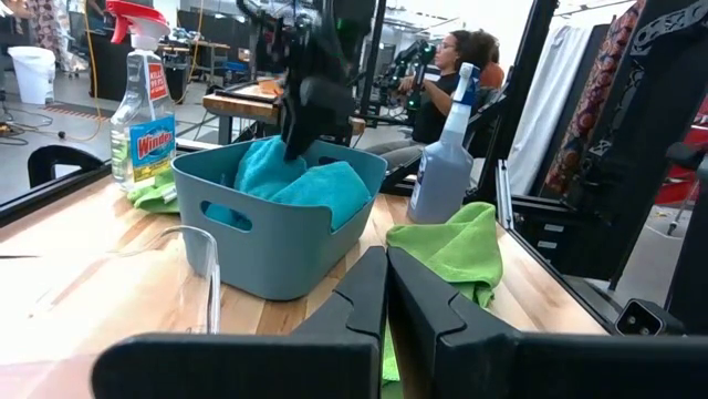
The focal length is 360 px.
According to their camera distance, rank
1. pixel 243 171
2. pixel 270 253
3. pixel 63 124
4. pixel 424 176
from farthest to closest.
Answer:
pixel 63 124 > pixel 424 176 > pixel 243 171 > pixel 270 253

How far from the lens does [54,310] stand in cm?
32.3

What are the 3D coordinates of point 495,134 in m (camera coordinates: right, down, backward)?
(0.300, -0.147, -0.773)

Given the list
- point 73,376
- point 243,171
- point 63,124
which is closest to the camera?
point 73,376

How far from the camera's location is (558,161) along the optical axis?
9.095 ft

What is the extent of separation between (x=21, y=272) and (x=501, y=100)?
2.617 ft

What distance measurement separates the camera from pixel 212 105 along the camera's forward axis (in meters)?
1.686

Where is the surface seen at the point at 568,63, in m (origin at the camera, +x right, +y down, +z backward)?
(1.948, -1.276, -3.263)

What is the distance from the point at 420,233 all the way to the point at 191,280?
1.076 feet

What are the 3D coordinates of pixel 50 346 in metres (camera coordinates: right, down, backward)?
(-0.251, 0.118, -0.290)

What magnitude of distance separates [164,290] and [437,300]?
38.0 centimetres

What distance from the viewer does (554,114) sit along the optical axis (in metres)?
3.341

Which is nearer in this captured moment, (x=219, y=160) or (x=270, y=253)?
(x=270, y=253)

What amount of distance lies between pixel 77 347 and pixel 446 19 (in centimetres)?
482.6

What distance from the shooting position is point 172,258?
430 millimetres

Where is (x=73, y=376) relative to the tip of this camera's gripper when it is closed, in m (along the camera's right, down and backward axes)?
(-0.225, 0.113, -0.160)

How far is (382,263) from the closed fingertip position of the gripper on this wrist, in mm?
20

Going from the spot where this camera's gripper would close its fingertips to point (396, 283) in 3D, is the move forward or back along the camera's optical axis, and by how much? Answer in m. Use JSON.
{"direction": "back", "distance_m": 0.025}

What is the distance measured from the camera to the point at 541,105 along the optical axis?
3.450 metres

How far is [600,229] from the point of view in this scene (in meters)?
0.855

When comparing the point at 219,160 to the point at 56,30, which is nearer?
the point at 219,160

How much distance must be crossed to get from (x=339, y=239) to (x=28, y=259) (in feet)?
1.100

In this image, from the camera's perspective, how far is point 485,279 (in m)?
0.441

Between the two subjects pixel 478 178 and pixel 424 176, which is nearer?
pixel 424 176

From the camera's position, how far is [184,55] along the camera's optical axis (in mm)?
5220

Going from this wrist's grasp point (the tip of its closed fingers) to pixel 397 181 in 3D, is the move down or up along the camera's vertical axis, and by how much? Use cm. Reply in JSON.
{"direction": "up", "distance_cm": 6.6}

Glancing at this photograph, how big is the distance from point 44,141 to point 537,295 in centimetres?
407.5
